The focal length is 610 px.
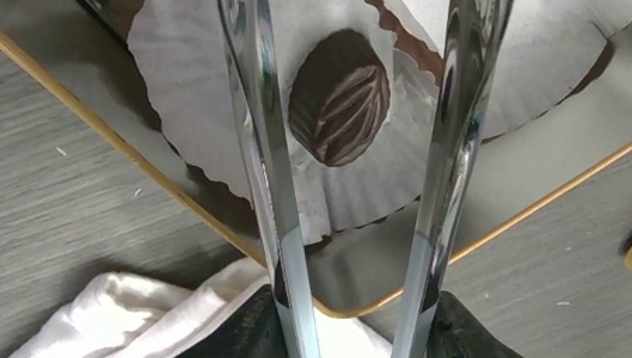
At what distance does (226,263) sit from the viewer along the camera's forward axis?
212 mm

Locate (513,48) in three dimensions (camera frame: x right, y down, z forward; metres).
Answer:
(0.056, -0.037, 0.171)

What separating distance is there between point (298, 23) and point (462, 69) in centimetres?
5.9

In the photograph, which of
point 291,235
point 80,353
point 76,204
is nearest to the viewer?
point 291,235

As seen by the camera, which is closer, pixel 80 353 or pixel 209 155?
pixel 209 155

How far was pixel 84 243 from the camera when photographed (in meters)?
0.19

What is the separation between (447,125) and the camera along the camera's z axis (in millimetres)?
100

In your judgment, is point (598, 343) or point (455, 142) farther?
point (598, 343)

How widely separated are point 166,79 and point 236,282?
82 millimetres

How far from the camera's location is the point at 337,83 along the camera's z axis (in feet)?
0.52

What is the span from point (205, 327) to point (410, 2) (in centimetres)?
11.9

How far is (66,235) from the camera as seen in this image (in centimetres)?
18.4

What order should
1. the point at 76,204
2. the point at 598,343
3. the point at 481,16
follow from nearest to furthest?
the point at 481,16
the point at 76,204
the point at 598,343

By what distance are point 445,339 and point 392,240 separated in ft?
0.27

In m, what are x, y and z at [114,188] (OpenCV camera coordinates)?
(-0.057, 0.003, 0.179)

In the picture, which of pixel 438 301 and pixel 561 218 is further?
pixel 561 218

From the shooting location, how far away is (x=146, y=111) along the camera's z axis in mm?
137

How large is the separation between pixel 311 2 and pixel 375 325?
0.554 feet

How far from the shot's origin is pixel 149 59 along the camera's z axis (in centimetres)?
13.6

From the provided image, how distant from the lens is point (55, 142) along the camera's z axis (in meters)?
0.16

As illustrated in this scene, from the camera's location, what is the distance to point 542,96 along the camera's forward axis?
17.9cm

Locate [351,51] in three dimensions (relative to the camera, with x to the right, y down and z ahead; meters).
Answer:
(0.009, -0.032, 0.153)
